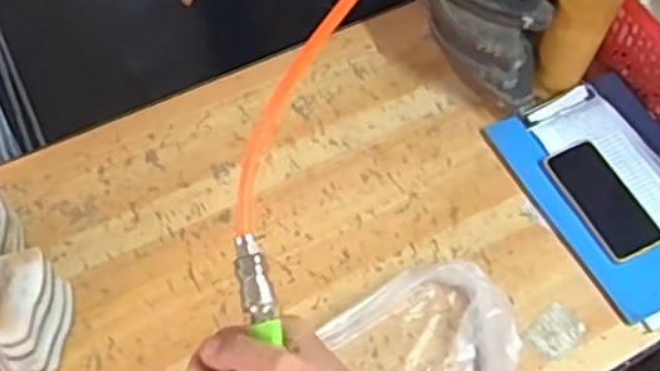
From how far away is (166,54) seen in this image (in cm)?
170.8

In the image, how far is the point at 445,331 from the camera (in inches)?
36.13

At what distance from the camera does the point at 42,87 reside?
162.5 cm

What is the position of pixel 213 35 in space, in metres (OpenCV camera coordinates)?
(-0.276, -0.351, 1.754)

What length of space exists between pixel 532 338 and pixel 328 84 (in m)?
0.45

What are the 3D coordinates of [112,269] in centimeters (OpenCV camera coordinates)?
(-27.2, 10.5, 93.5)

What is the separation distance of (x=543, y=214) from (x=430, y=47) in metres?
0.31

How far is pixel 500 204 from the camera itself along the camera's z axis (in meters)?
1.02

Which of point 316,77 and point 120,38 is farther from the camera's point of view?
point 120,38

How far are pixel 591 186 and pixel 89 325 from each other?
664 millimetres

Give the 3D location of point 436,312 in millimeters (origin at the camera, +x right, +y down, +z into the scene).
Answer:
(130, 155, 938)

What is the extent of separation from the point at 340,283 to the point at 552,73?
446 mm

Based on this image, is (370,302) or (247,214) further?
(247,214)

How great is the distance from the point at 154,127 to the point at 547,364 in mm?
594

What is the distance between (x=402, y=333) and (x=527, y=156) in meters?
0.32

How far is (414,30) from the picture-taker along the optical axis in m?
1.16

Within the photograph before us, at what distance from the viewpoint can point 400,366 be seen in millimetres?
898

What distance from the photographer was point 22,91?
1618 mm

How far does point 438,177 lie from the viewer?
3.399 feet

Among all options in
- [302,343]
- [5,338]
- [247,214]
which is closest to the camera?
[302,343]

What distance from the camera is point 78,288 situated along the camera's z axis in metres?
0.92

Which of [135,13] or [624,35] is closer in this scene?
[624,35]

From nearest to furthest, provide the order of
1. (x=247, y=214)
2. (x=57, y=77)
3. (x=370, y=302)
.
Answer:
(x=370, y=302), (x=247, y=214), (x=57, y=77)
